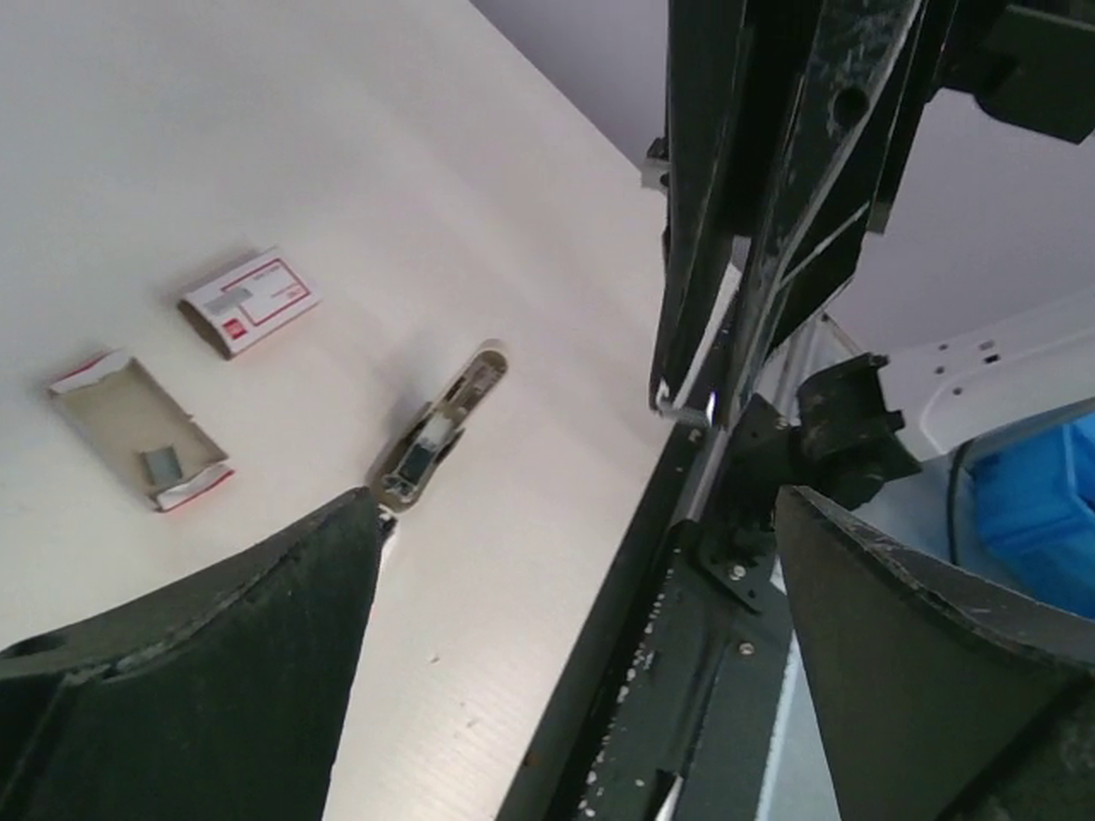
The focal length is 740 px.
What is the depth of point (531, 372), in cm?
51.7
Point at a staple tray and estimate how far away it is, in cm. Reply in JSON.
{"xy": [139, 430], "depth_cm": 34.5}
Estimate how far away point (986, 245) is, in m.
0.714
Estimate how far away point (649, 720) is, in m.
0.442
